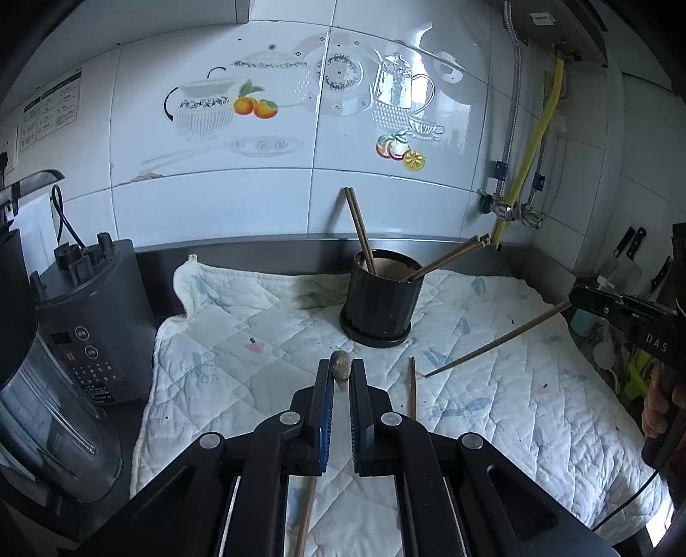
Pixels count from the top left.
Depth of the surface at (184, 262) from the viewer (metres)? about 0.345 m
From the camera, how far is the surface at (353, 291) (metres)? about 0.370 m
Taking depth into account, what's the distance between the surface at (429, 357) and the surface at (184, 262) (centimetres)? about 39.5 cm
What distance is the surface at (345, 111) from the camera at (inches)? about 12.9 in
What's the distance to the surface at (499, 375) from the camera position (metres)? about 0.345 m
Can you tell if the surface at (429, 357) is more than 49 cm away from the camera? no
